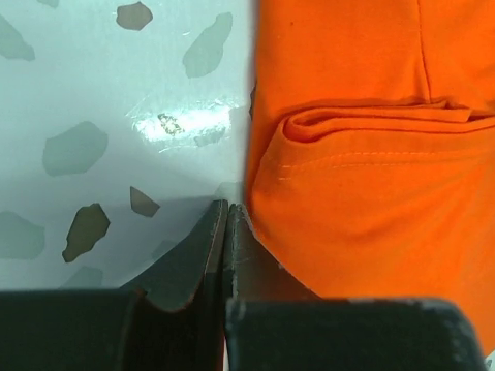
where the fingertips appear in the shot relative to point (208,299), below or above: Above
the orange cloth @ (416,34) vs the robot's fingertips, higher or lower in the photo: Higher
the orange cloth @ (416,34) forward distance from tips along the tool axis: 0.060 m
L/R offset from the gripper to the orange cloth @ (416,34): Right: 0.076 m
